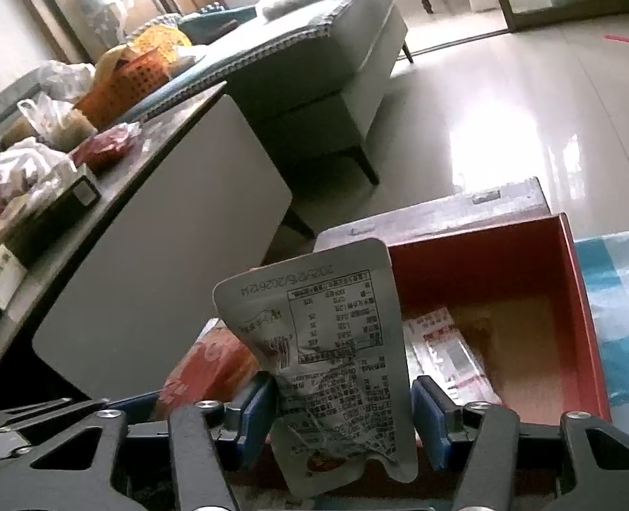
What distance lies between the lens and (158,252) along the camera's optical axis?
63.2 cm

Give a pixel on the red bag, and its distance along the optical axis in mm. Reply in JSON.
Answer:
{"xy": [212, 365], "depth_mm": 205}

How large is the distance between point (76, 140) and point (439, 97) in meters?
1.171

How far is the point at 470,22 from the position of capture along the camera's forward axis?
1805 millimetres

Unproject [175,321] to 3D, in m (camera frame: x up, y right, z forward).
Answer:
(-0.095, -0.207, 0.641)

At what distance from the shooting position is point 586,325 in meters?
0.208

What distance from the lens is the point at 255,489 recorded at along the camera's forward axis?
29.2cm

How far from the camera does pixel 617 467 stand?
0.064 metres

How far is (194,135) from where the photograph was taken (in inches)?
28.57

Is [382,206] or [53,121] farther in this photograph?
[53,121]

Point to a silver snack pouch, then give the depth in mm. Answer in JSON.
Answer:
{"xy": [333, 350], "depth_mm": 133}

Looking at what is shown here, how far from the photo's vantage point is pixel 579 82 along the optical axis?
1.022 metres

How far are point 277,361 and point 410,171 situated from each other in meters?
0.976

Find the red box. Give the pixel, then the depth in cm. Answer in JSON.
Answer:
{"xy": [577, 308], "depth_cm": 23.6}

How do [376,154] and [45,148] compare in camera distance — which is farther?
[376,154]

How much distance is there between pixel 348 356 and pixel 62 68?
135.6 centimetres

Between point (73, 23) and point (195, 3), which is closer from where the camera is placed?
point (73, 23)

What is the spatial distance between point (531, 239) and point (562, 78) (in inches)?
41.53

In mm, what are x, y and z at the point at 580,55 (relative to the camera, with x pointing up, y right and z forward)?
(640, 815, 1127)

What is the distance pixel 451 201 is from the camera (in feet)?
1.596
